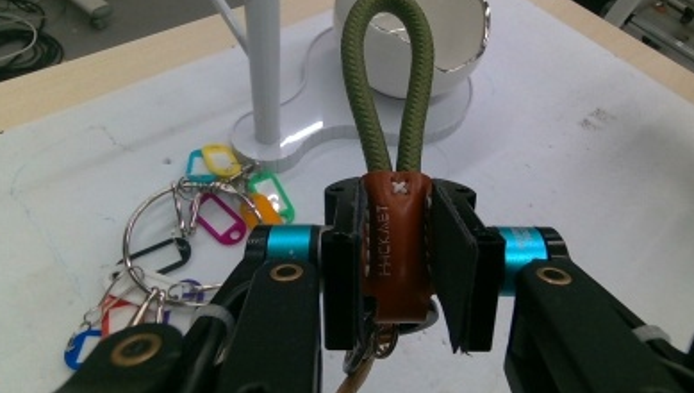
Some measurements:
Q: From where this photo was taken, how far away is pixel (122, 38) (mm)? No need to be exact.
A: 1254
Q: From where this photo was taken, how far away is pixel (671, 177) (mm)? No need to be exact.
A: 376
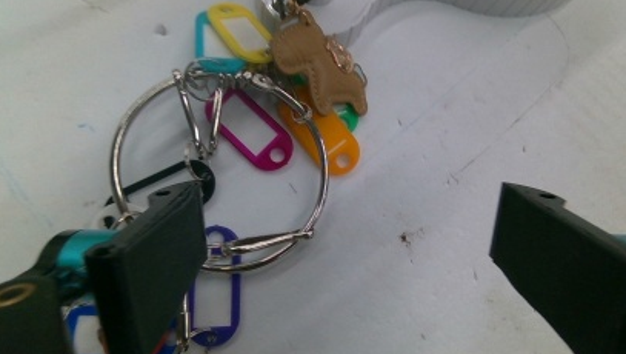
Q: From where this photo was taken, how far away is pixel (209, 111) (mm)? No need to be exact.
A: 153
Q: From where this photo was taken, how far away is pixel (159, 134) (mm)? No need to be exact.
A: 149
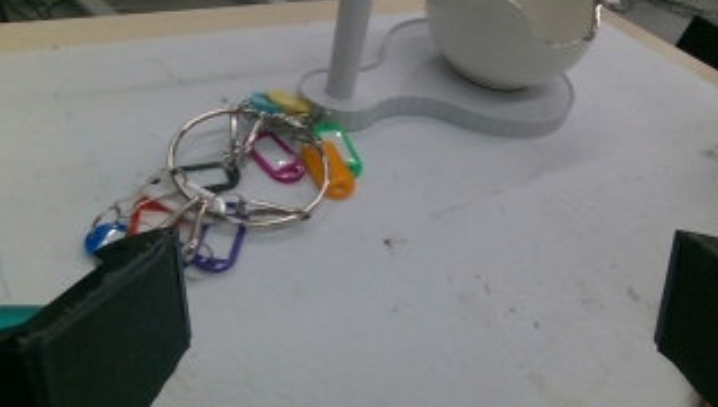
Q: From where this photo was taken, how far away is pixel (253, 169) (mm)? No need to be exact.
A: 289
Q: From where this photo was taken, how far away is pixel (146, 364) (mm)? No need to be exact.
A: 76
